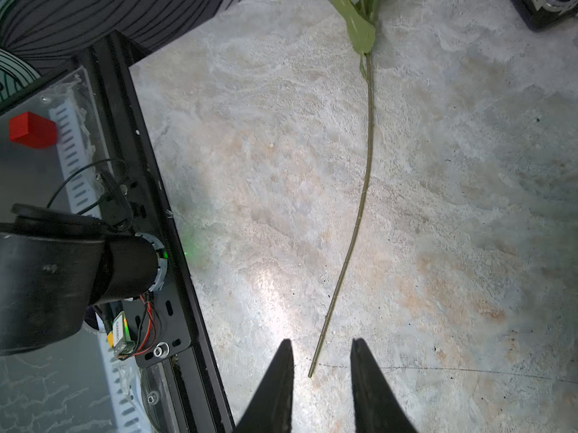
Relative to the camera, pixel (86, 128) is deeper than pixel (279, 138) by 6.7 cm.
From where the picture was taken, pixel (391, 84) is about 26.5 cm away.
The range from the camera to pixel (191, 266) is 29.7 cm.
Relative to the camera, pixel (31, 392) sits at a depth of 32.5 cm.
